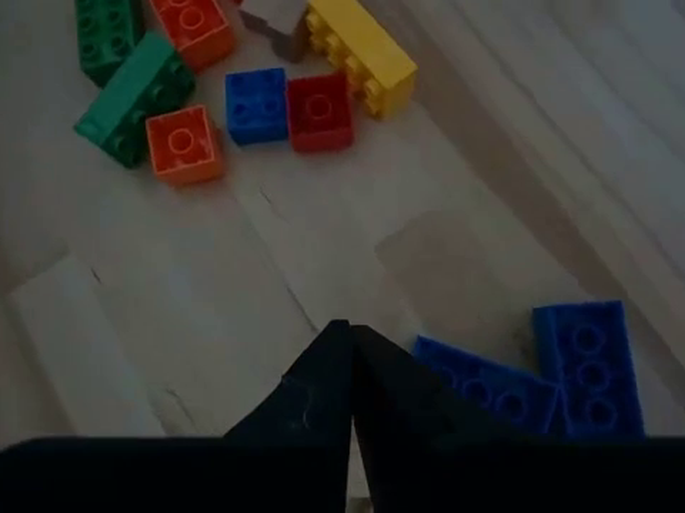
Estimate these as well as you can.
Next target the small blue studded brick located at <256, 87>: what gripper-frame move gets the fingertips there? I need it in centimetres. Tell me briefly.
Answer:
The move is 3.9 centimeters left, 5.5 centimeters up and 15.9 centimeters forward.
Along the approach direction, how far must the gripper still advance to reach the orange brick located at <186, 154>? I need it in centimetres. Tell me briefly.
Answer:
The orange brick located at <186, 154>: 14.2 centimeters.
Which way should I jog the tool to line it up with the orange brick located at <186, 154>, left or right? Tell me briefly.
Answer:
left
